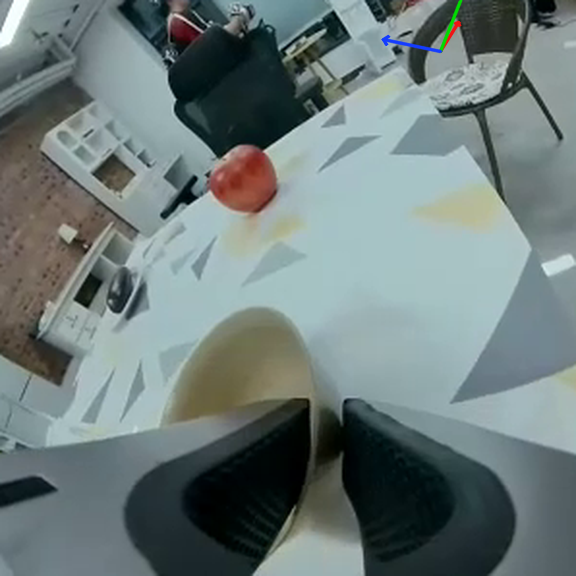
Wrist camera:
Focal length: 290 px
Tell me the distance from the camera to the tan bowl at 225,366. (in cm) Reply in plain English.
The z-distance from the camera to the tan bowl at 225,366 is 15.0 centimetres.
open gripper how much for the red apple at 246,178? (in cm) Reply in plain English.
To grasp the red apple at 246,178, the gripper must open about 7.6 centimetres.
